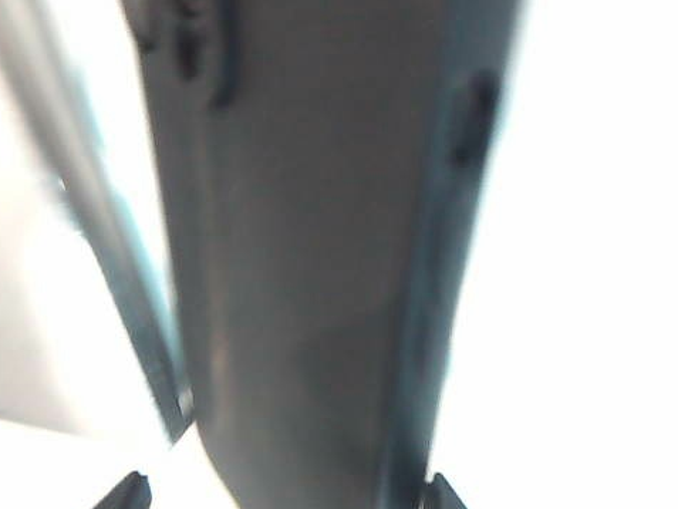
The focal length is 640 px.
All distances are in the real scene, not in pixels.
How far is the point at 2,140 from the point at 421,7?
9.2cm

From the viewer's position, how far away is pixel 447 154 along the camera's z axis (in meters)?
0.104

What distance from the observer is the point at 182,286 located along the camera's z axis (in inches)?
5.94

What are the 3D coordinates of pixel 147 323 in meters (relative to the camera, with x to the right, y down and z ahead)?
(-0.046, 0.017, 0.156)

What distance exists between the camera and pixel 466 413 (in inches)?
6.09

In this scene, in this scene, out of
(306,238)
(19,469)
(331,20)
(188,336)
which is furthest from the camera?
(19,469)

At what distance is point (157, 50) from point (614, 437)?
123 millimetres

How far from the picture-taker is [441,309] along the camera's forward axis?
12.3 cm

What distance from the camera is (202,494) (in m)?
0.223

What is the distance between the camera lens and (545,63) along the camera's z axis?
102mm

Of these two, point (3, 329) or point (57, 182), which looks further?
point (3, 329)

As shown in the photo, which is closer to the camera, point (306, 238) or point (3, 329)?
point (306, 238)

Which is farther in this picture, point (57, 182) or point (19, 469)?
point (19, 469)

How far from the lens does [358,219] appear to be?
11.2 cm

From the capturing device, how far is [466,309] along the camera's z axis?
0.136m

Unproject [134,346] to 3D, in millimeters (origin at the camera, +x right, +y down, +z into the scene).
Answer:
(-50, 22, 159)

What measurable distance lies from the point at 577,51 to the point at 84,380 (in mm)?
146

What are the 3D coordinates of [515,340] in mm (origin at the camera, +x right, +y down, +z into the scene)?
(37, 18, 137)

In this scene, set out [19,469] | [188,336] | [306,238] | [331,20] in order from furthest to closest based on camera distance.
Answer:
[19,469] > [188,336] > [306,238] > [331,20]

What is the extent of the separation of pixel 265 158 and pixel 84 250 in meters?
0.056

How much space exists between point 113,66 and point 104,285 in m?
0.050

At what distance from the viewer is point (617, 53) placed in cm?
9.7

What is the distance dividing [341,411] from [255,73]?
0.241 feet
